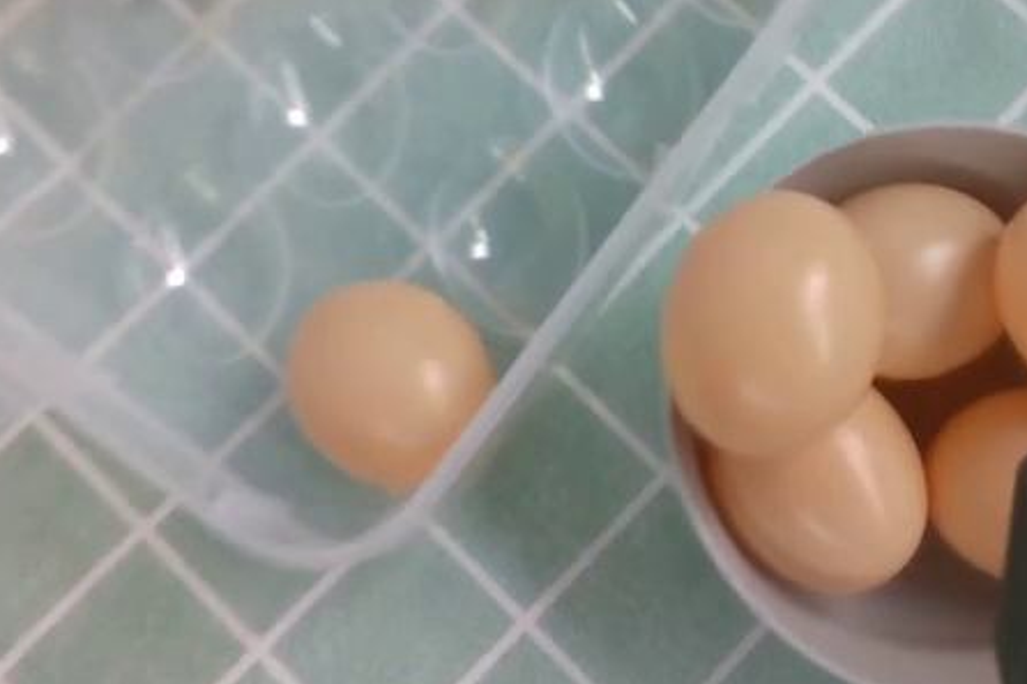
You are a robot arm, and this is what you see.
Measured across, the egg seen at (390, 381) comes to 42 millimeters.
